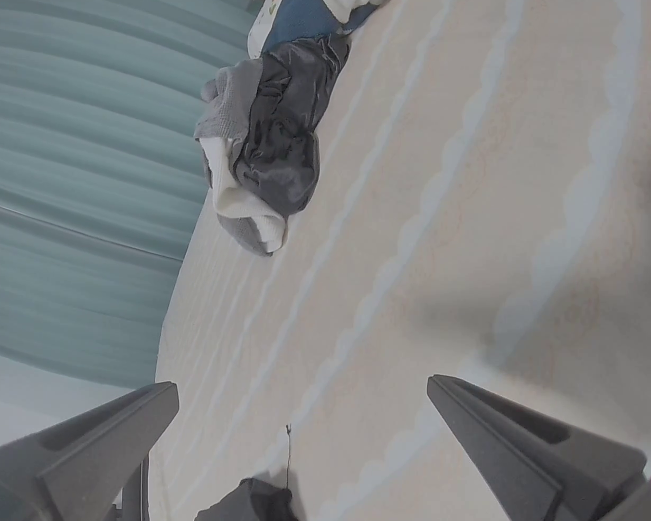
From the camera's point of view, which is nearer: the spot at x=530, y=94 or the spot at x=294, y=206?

the spot at x=530, y=94

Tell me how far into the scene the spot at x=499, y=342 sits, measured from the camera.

10.5 centimetres

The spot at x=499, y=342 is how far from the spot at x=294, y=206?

23.3 centimetres

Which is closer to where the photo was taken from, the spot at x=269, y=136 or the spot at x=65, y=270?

the spot at x=269, y=136

